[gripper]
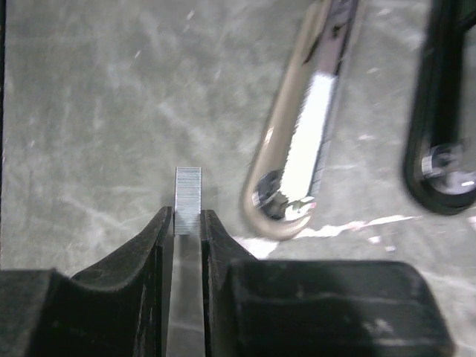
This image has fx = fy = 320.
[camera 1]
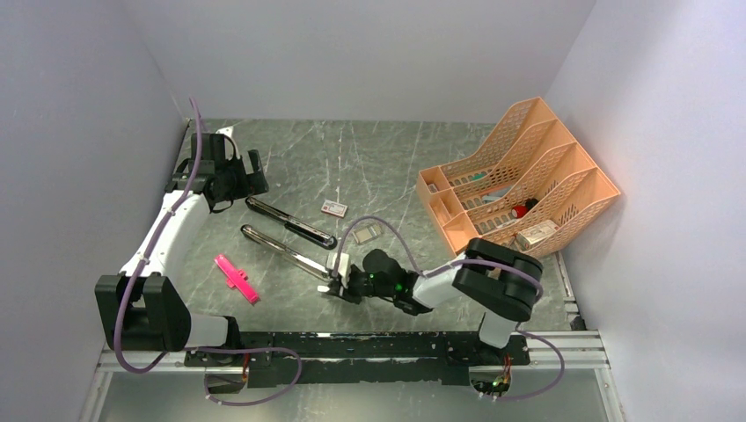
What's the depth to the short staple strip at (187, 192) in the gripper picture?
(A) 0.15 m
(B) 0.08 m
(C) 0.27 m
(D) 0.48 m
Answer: (A) 0.15 m
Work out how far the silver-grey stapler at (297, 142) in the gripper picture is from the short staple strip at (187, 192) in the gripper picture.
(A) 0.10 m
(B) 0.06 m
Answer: (B) 0.06 m
